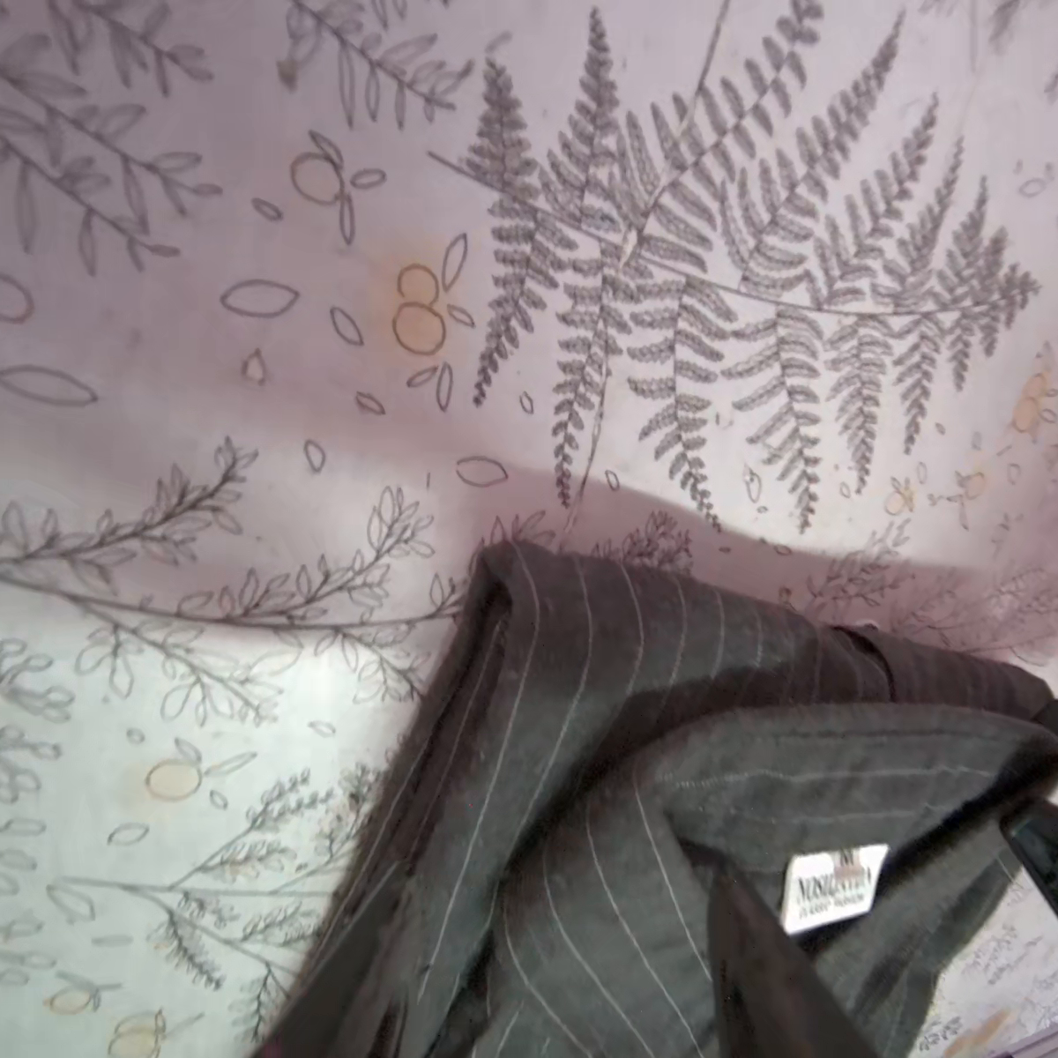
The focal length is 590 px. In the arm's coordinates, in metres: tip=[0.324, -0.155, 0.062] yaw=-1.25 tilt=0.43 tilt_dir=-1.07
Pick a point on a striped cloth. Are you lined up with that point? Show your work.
Striped cloth: at (654, 729)
Going straight down, the gripper lands at: (515, 797)
Gap right in the picture ≈ 0.031 m
Gap up in the picture ≈ 0.004 m
Picture right, in the arm's axes = (cos(yaw), sin(yaw)) = (cos(-1.25), sin(-1.25)) = (0.315, -0.949)
Picture up, in the arm's axes = (-sin(yaw), cos(yaw)) = (0.949, 0.315)
Move = gap right · picture right + gap up · picture up = 0.031 · (0.315, -0.949) + 0.004 · (0.949, 0.315) = (0.014, -0.028) m
New position = tip + move = (0.324, -0.155) + (0.014, -0.028) = (0.338, -0.183) m
Length of the move = √(0.014² + (-0.028)²) = 0.031 m
Lined up (within 0.02 m)? 0.031 ≥ 0.02, so no
